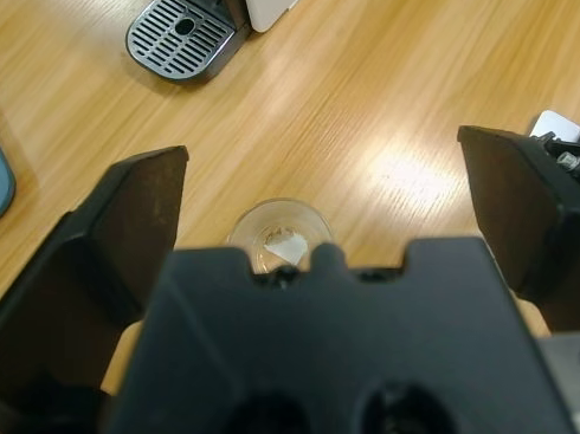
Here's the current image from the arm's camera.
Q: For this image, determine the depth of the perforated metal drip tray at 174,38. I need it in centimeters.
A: 32.4cm
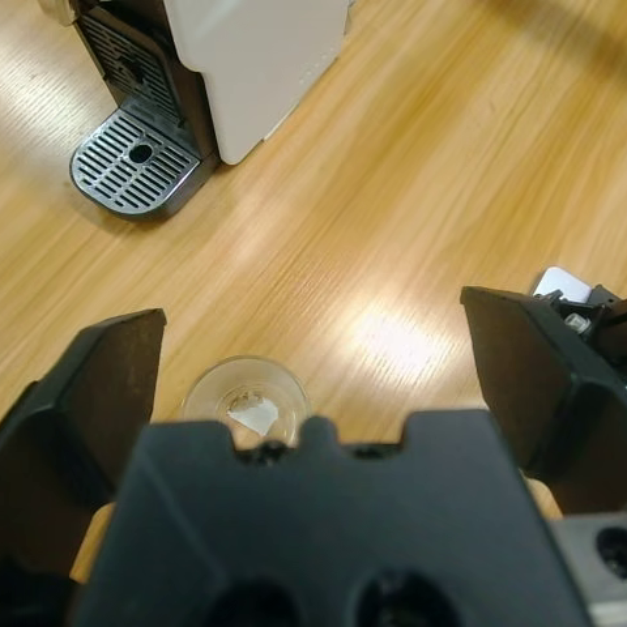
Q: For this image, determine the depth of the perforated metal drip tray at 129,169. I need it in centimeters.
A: 30.2cm
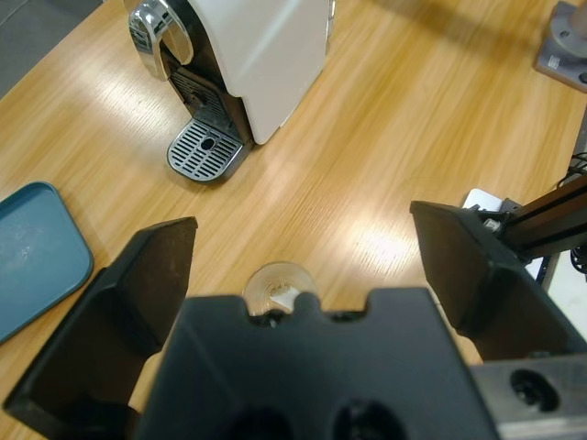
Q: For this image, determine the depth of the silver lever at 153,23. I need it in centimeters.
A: 20.3cm
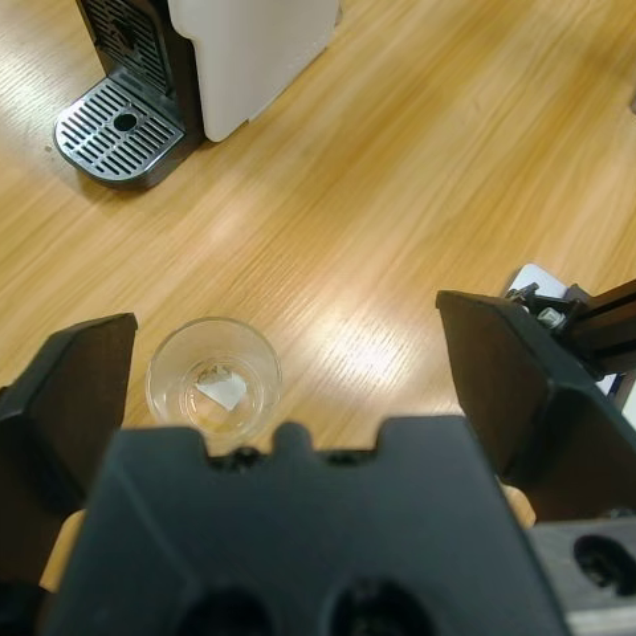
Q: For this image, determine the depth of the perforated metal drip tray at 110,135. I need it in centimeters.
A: 30.5cm
